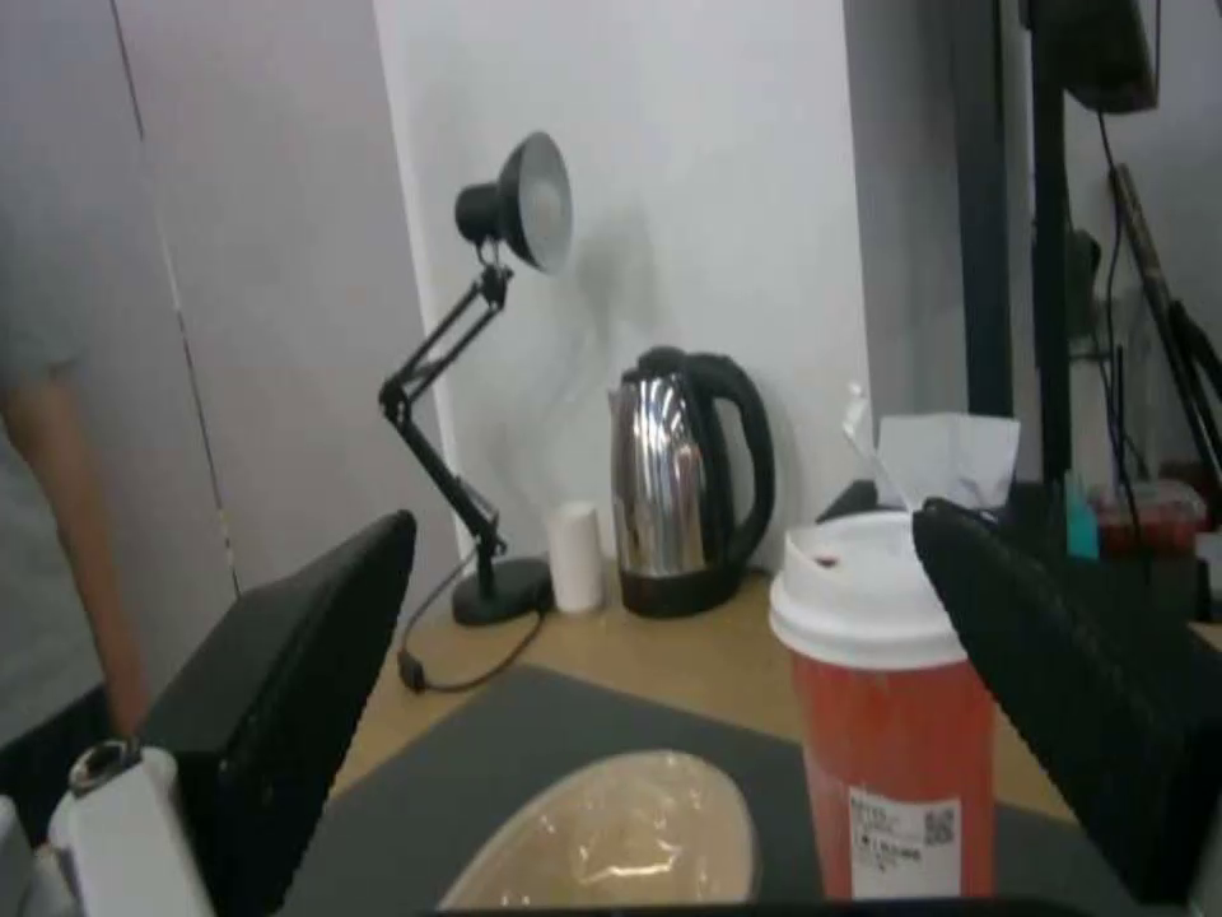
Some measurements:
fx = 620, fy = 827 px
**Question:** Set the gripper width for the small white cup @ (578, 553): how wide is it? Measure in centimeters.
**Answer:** ~7.1 centimeters

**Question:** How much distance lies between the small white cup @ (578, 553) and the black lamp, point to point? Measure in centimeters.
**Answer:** ~33.2 centimeters

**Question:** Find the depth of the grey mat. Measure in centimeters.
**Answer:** ~56.3 centimeters

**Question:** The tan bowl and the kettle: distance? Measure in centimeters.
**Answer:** ~39.5 centimeters

